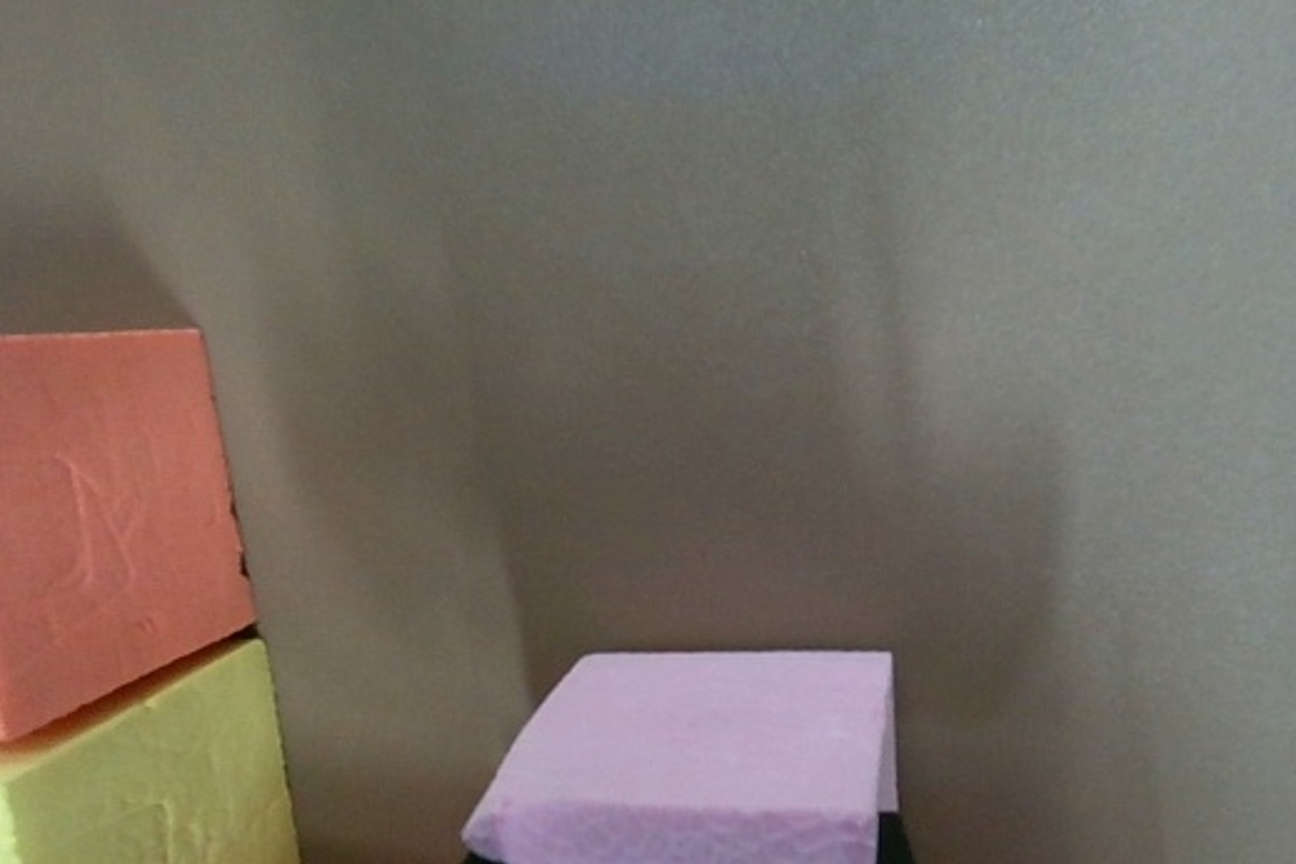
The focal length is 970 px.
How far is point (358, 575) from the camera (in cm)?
19.7
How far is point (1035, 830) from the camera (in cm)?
18.6
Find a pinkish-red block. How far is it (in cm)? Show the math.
Position in the image: (98, 570)
Edges: (90, 335), (104, 695)
Apparent size = sqrt((104 - 90)**2 + (695 - 335)**2) = 360 px
Real size ~ 6.2 cm
Depth = focal length * real size / apparent size = 970 * 6.2 / 360 = 16.7 cm
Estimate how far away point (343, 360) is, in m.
0.19
